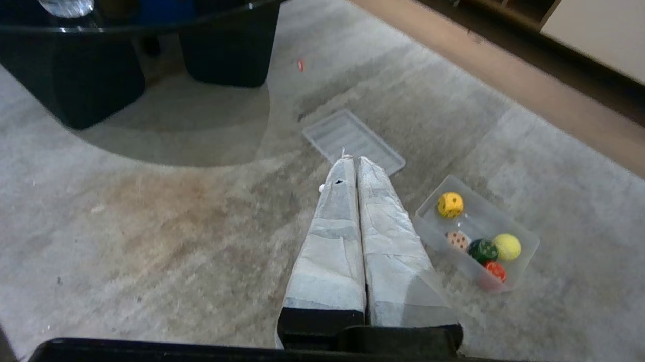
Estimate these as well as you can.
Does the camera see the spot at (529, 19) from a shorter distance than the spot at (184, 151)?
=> Nope
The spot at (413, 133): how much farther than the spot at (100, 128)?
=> 15.6cm
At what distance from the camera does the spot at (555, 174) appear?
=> 104.6cm
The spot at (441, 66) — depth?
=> 132.3cm
